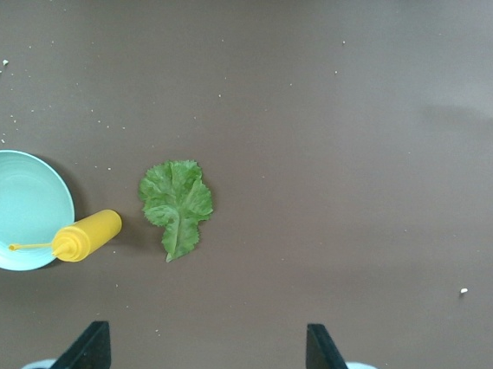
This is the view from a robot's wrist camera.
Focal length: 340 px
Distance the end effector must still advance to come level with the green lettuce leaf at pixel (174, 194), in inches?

15.4 in in the pointing direction.

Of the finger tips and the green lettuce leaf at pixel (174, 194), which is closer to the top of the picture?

The green lettuce leaf at pixel (174, 194) is nearer the top of the picture than the finger tips.

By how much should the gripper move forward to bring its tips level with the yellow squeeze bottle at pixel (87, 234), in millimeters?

Close to 276 mm.

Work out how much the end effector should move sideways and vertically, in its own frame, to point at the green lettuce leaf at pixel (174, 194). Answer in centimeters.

The alignment correction needed for the green lettuce leaf at pixel (174, 194) in the gripper's frame is 8.2 cm left and 3.9 cm up.

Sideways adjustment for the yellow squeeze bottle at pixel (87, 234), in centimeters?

From here, 17.7 cm left.

